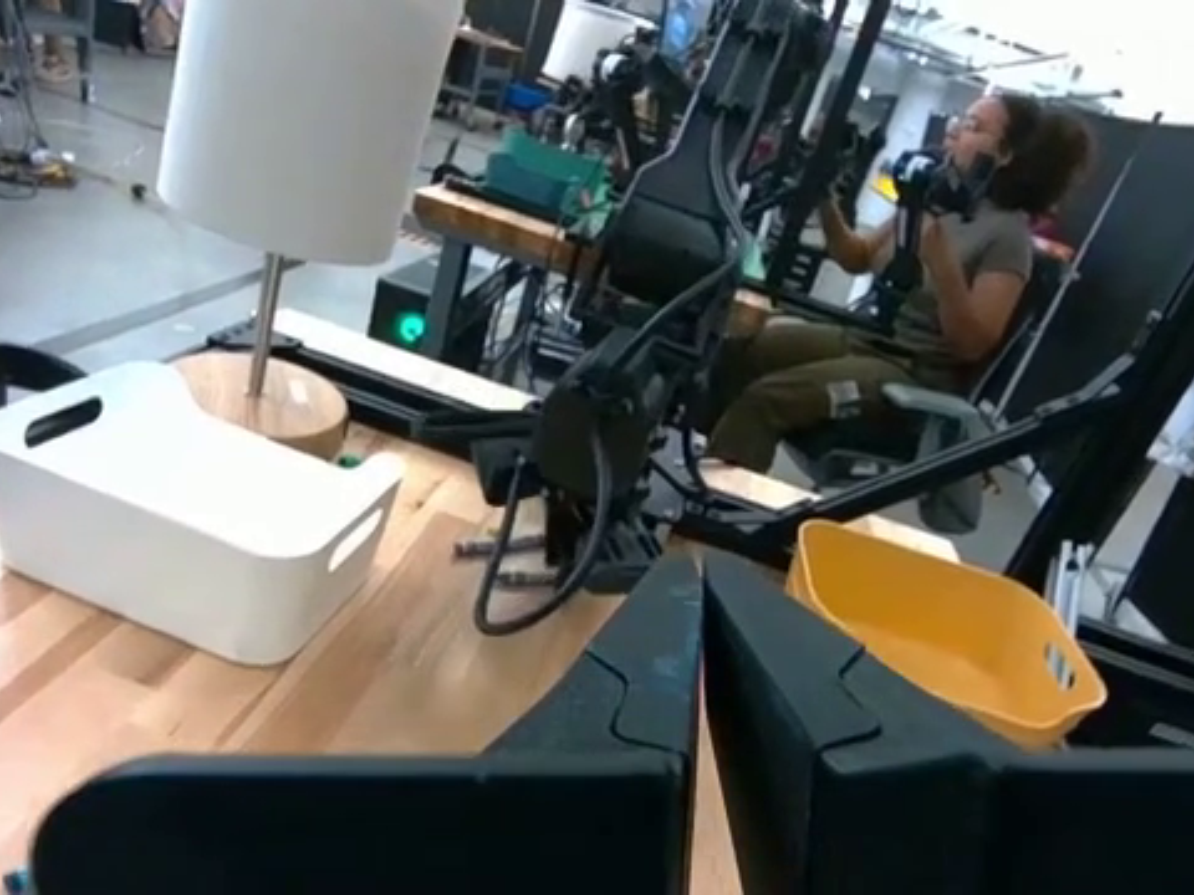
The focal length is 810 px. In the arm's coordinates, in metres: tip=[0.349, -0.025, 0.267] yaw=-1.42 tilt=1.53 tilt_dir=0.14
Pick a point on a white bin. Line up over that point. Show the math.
White bin: at (167, 518)
Spot straight below the gripper: below the picture
Error right in the picture ≈ -0.192 m
Error up in the picture ≈ 0.260 m
Picture right, in the arm's axes = (cos(yaw), sin(yaw)) = (cos(-1.42), sin(-1.42)) = (0.150, -0.989)
Picture up, in the arm's axes = (-sin(yaw), cos(yaw)) = (0.989, 0.150)
Move = error right × picture right + error up × picture up = -0.192 × (0.150, -0.989) + 0.260 × (0.989, 0.150) = (0.228, 0.229) m
Target = tip + move = (0.349, -0.025) + (0.228, 0.229) = (0.577, 0.204) m
Distance to move = √(0.228² + 0.229²) = 0.323 m
Lined up before the move (within 0.02 m)? 0.323 ≥ 0.02, so no
